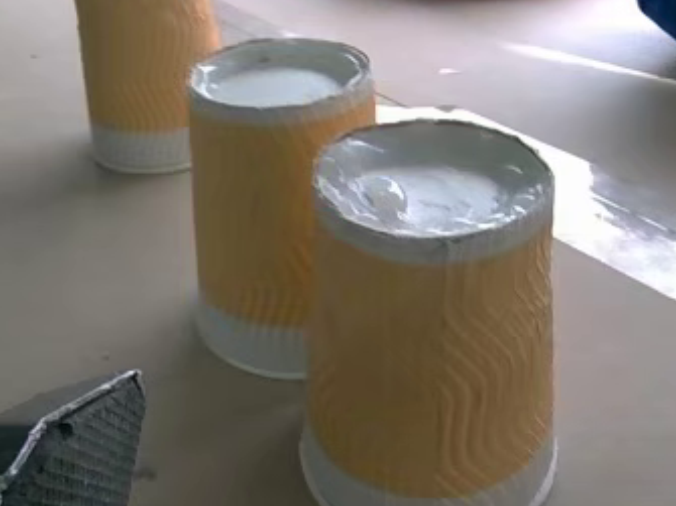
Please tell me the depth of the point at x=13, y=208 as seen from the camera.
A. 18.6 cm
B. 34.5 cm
B. 34.5 cm
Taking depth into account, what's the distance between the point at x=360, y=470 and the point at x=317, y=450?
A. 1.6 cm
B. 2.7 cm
A. 1.6 cm
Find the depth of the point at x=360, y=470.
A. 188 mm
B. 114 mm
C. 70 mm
A. 188 mm
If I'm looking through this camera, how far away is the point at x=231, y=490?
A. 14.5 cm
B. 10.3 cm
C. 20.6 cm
C. 20.6 cm
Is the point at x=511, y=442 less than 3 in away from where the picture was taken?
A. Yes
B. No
B. No
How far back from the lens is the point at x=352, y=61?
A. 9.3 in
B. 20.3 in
A. 9.3 in
